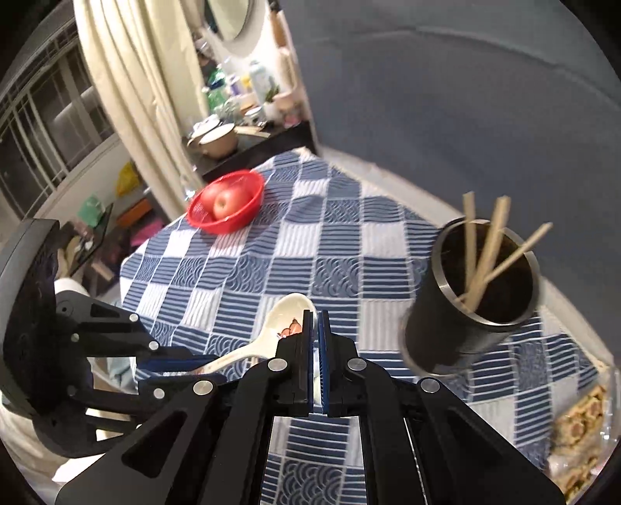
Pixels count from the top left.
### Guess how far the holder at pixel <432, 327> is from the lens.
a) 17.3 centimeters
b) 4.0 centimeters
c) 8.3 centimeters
a) 17.3 centimeters

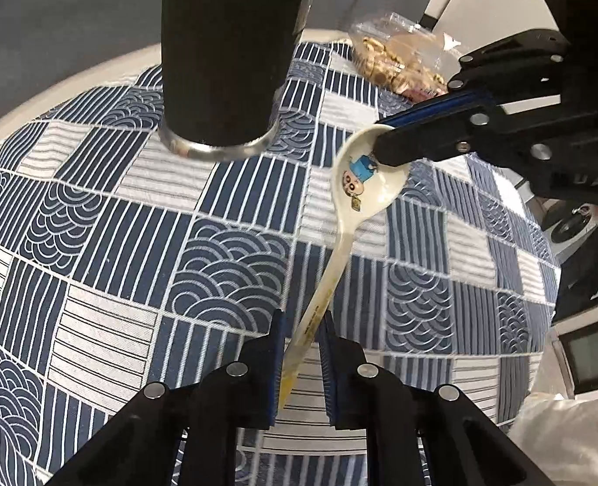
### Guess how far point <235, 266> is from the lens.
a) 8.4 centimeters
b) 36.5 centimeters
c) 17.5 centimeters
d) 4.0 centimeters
c) 17.5 centimeters

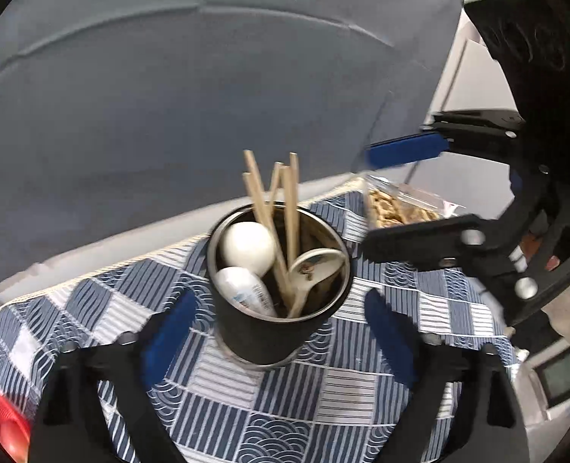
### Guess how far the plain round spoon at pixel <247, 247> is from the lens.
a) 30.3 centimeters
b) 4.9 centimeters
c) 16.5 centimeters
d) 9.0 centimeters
c) 16.5 centimeters

